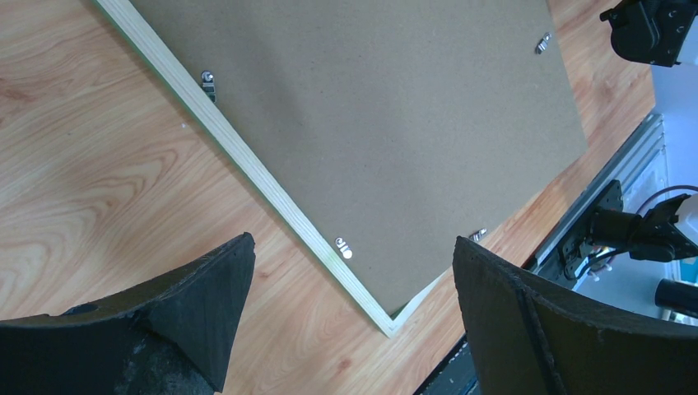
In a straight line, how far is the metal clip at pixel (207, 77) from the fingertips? about 18.6 centimeters
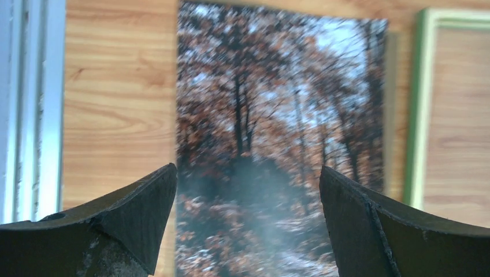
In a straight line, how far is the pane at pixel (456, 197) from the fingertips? about 43.7 centimeters
